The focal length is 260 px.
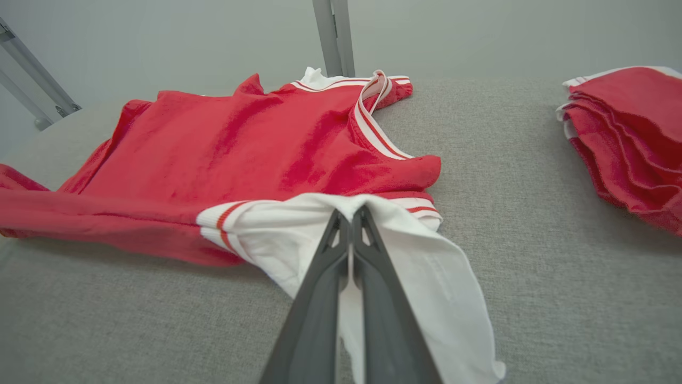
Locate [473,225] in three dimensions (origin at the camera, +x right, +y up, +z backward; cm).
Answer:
(9.1, -2.3, -18.0)

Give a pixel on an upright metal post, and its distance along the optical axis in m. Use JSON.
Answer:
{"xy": [333, 38], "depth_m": 0.609}

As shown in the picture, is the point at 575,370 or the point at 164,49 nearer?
the point at 575,370

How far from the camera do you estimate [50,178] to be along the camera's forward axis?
0.308 m

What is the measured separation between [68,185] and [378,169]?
1.108 feet

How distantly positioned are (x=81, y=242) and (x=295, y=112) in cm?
23.7

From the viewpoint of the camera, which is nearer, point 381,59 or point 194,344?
point 194,344

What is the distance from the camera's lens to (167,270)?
0.193m

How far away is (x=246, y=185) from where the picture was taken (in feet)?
0.762

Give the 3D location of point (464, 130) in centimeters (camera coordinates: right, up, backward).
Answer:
(11.8, 5.8, -24.9)

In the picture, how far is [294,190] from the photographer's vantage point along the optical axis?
21.8cm

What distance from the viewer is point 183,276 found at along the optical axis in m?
0.187

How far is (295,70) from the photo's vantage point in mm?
688

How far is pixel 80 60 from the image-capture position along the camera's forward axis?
0.785 m

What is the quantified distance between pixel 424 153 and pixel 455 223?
0.249 ft

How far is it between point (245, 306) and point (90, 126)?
443 millimetres

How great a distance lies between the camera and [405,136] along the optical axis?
0.253 m

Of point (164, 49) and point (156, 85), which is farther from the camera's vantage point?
point (156, 85)
